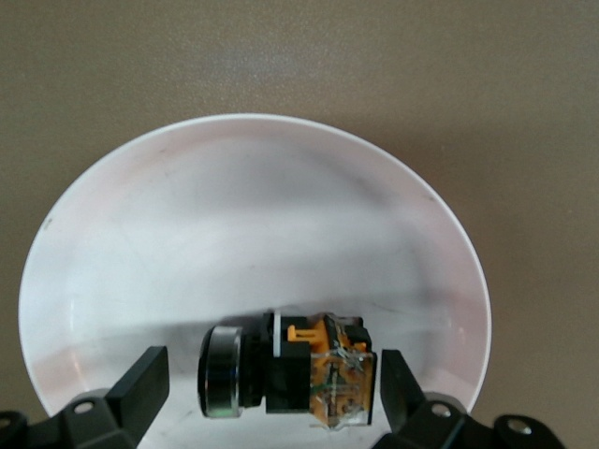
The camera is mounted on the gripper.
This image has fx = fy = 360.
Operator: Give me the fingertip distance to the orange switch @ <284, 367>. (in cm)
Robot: 3.2
